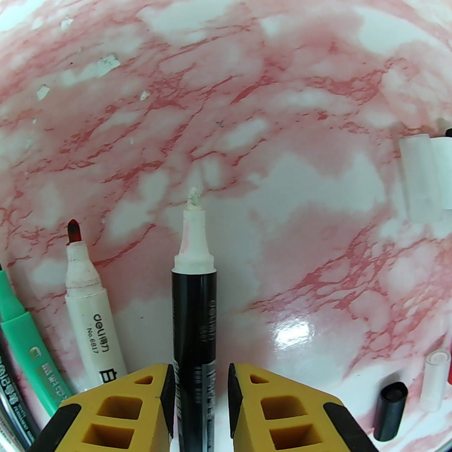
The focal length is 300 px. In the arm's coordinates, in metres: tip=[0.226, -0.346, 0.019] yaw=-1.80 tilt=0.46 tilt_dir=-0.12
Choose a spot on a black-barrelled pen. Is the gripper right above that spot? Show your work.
Black-barrelled pen: at (194, 318)
Spot straight below the gripper: (185, 364)
Error right in the picture: about 0.003 m
Error up in the picture: about 0.018 m
Picture right, in the arm's axes = (cos(yaw), sin(yaw)) = (cos(-1.80), sin(-1.80)) = (-0.227, -0.974)
Picture up, in the arm's axes = (-sin(yaw), cos(yaw)) = (0.974, -0.227)
Move = error right * picture right + error up * picture up = 0.003 * (-0.227, -0.974) + 0.018 * (0.974, -0.227) = (0.017, -0.007) m
Goal = tip + move = (0.226, -0.346) + (0.017, -0.007) = (0.243, -0.353) m
Length of the move = sqrt(0.017^2 + (-0.007)^2) = 0.018 m
Lined up (within 0.02 m)? 0.018 < 0.02, so yes
